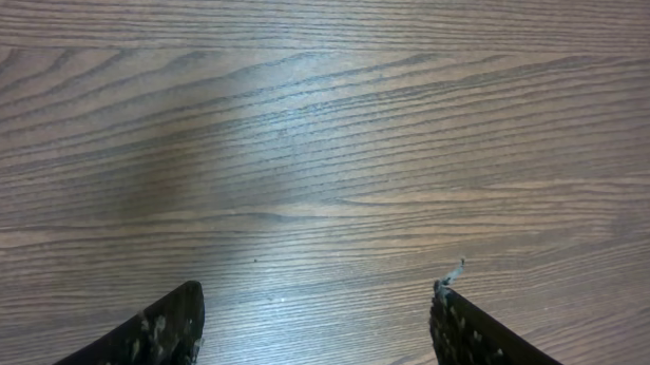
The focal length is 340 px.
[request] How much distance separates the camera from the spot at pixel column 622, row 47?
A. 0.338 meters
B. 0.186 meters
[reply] A. 0.338 meters
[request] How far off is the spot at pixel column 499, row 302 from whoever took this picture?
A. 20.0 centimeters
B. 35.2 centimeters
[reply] B. 35.2 centimeters
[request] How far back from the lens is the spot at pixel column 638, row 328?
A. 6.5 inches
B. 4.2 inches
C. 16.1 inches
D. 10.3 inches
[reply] C. 16.1 inches
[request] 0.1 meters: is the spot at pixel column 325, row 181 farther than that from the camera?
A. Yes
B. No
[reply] A. Yes
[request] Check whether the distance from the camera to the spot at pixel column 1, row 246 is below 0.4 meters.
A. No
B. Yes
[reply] B. Yes
